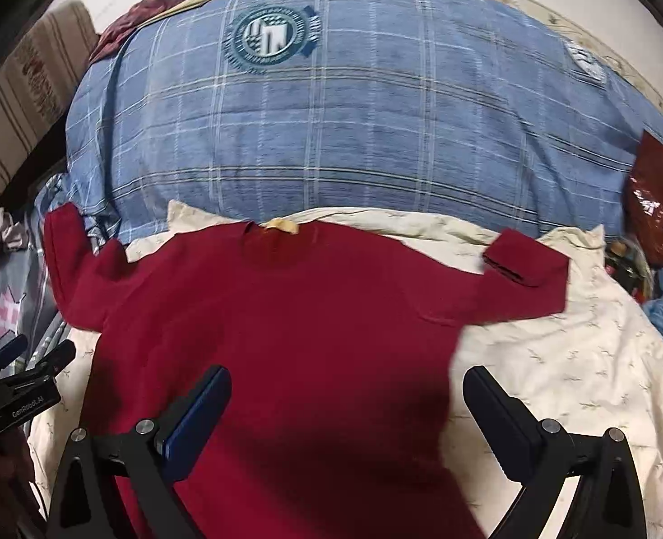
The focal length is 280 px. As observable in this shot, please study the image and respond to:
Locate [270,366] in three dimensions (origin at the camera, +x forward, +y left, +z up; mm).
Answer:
(213, 51, -78)

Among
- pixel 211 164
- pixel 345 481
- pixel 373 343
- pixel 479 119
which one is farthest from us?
pixel 211 164

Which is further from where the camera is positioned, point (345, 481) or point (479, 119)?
point (479, 119)

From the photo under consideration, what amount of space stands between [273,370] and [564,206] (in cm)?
48.2

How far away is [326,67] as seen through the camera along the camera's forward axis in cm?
32.1

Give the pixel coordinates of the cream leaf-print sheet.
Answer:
(588, 374)

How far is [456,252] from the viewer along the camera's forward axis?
0.351 m

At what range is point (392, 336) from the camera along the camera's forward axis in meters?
0.220

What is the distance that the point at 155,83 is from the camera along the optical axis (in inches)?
13.10

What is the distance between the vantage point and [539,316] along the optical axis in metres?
0.248

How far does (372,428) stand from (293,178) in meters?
0.326

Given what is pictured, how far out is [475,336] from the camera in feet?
0.778

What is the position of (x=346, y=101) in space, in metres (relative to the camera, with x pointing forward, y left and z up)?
(0.337, -0.018, 0.235)

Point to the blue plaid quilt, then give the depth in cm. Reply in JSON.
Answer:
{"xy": [363, 135], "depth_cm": 35.0}

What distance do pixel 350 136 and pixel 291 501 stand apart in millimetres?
402

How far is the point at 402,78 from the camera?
0.315 m

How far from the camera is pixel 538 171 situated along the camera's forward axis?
315 mm

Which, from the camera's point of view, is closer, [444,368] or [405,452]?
[405,452]

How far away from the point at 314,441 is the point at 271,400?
47 mm
